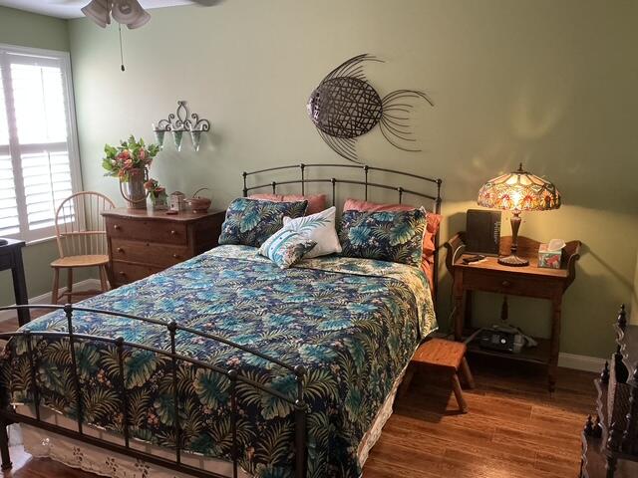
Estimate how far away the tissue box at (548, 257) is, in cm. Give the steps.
Edges: (547, 243), (547, 268)
Real size: about 14.4 cm
Size in the image = 268 - 243 = 25 px
Focal length: about 550 px
Depth = focal length * real size / size in the image = 550 * 14.4 / 25 = 316.8 cm
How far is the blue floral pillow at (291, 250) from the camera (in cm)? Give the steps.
Edges: (269, 237), (302, 258)
Real size: about 24.5 cm
Size in the image = sqrt((302 - 269)^2 + (258 - 237)^2) = 39 px
Depth = focal length * real size / size in the image = 550 * 24.5 / 39 = 345.5 cm
